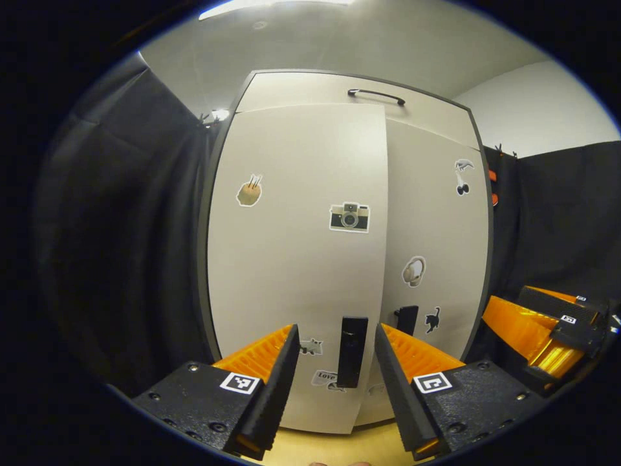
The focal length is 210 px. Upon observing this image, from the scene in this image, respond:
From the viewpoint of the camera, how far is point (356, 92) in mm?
303

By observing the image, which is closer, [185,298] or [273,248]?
[273,248]

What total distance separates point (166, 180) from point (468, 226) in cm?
89.3

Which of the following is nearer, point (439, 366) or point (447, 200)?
point (439, 366)

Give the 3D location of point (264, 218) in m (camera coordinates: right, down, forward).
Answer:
(-0.047, -0.017, 0.207)

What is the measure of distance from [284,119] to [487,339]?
119.5cm

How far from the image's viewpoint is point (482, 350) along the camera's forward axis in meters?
0.578

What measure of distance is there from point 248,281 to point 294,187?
120 mm

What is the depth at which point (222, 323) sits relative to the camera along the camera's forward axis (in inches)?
8.26

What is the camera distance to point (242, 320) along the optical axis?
0.207 meters

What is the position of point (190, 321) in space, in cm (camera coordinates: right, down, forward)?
(-49.6, 39.2, 66.0)

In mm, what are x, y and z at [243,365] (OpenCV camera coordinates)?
(-39, 79, 86)

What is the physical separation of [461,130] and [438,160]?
0.553 ft

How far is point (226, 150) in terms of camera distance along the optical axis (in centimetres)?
22.0

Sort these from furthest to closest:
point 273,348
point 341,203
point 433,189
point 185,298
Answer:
point 185,298 → point 433,189 → point 341,203 → point 273,348

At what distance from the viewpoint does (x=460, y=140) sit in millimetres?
319

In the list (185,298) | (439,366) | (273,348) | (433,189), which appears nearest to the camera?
(439,366)

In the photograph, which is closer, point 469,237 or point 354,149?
point 354,149

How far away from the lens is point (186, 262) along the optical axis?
70.1 centimetres

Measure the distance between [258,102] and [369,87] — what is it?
22.8 centimetres

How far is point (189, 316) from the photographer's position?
0.665m

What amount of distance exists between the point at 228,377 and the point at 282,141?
0.237 m

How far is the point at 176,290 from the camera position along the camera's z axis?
63.2cm
